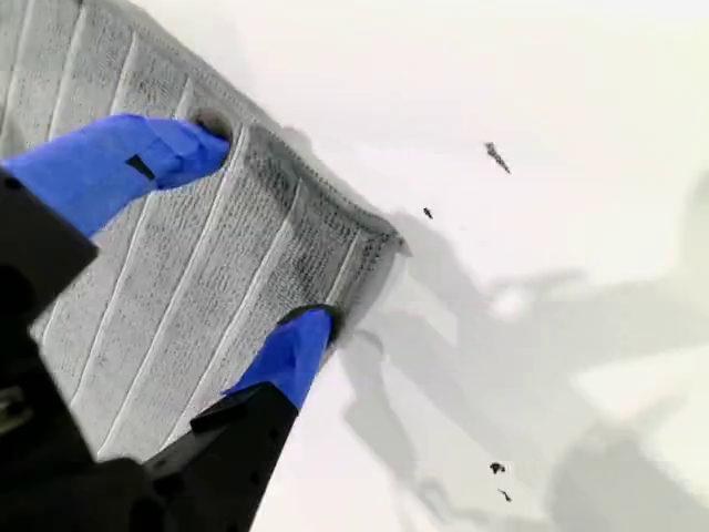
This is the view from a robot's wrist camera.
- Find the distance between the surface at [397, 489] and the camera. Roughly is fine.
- 170mm
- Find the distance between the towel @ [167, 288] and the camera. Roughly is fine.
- 186mm
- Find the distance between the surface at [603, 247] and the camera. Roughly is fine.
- 126mm
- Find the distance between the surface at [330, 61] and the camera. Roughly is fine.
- 151mm
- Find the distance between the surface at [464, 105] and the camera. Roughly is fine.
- 135mm
